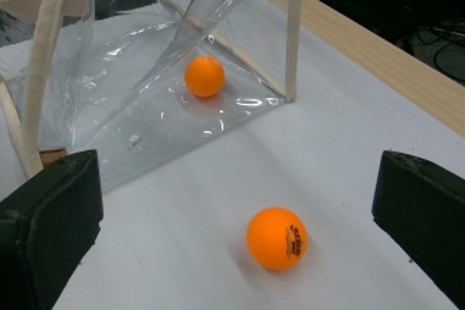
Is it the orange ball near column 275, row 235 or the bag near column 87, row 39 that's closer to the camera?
The orange ball.

